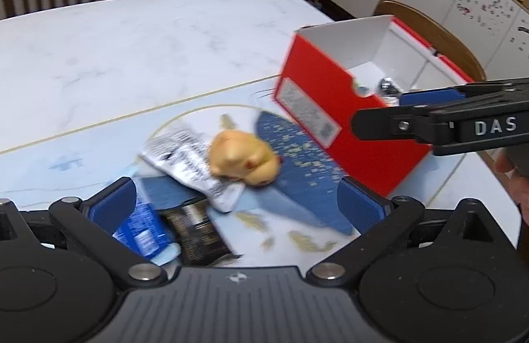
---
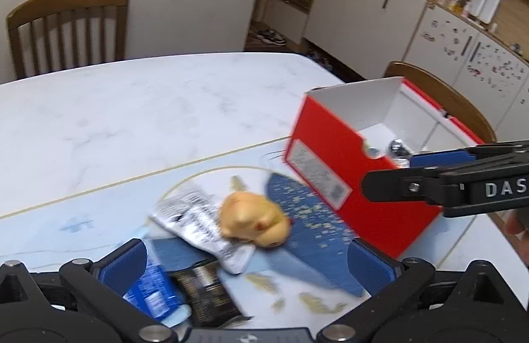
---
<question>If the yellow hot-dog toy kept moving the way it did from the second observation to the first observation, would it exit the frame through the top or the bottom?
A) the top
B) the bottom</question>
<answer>A)</answer>
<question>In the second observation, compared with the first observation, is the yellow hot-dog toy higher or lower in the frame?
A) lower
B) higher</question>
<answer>A)</answer>
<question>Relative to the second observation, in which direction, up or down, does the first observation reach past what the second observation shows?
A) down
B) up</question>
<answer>A)</answer>
